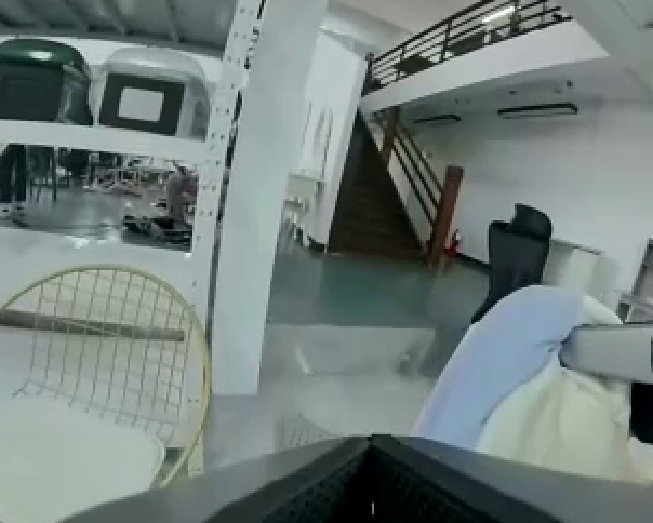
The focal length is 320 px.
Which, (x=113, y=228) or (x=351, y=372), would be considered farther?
(x=113, y=228)

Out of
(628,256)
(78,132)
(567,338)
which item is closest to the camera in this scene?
(567,338)

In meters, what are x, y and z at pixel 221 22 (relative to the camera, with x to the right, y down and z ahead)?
(-0.340, -0.742, 0.886)

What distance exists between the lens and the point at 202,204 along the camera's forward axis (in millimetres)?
751

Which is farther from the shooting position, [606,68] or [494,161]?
[494,161]

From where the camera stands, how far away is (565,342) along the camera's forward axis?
0.16 metres

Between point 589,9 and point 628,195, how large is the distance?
2.14 meters

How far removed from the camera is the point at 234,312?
132.7cm

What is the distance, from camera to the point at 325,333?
1.68 meters

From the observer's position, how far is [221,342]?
1345mm

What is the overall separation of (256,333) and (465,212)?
467.8 cm

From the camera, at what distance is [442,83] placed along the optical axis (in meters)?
4.09

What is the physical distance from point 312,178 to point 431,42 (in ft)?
12.07

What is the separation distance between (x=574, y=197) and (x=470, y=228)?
184.1 centimetres

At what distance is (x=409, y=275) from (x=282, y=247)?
51.18 inches

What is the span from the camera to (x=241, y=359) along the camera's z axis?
1.40 metres

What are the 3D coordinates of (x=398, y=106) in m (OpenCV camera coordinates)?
(1.246, -2.776, 5.441)

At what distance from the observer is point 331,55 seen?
400.2 centimetres

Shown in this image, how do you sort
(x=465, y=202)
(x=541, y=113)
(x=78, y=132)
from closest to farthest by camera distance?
1. (x=78, y=132)
2. (x=541, y=113)
3. (x=465, y=202)

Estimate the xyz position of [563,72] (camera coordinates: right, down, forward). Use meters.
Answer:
(2.230, -1.871, 2.436)

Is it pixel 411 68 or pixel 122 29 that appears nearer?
pixel 122 29

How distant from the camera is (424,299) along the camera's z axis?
2.48m

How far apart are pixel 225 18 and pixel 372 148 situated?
205.59 inches
